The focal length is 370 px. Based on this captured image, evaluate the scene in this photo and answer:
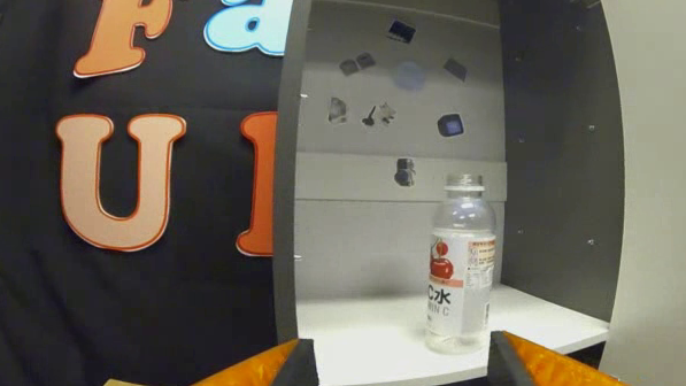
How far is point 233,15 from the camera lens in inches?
27.83

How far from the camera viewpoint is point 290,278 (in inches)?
9.59

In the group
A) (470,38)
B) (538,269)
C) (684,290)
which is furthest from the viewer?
(470,38)

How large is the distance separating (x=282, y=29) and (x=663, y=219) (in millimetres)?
782

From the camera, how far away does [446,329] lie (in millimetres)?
331

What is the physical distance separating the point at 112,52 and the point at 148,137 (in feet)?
0.87

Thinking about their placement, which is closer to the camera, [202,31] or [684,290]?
[684,290]

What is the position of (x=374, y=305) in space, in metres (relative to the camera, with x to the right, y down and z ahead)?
(0.041, 0.183, 0.505)

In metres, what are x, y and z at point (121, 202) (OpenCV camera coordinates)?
(-0.454, 0.028, 0.654)

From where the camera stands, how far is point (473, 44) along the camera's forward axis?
22.81 inches

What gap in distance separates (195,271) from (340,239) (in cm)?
33.5

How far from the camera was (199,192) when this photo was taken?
2.215 ft

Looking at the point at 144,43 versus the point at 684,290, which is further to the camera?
the point at 144,43

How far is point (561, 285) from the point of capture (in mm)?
422

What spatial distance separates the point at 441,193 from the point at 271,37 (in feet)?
1.70

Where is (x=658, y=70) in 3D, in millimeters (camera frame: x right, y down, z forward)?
(314, -138, 248)

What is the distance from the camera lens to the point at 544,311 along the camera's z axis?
0.41 meters

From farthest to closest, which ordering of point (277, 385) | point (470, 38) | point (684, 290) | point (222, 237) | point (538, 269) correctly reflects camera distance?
point (222, 237)
point (470, 38)
point (538, 269)
point (684, 290)
point (277, 385)

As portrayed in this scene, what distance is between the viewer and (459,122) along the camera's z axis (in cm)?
57.3

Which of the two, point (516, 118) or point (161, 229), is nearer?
point (516, 118)

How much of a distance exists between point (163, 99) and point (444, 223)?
626mm

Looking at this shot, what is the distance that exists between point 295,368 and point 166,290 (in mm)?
655

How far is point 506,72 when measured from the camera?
572 mm
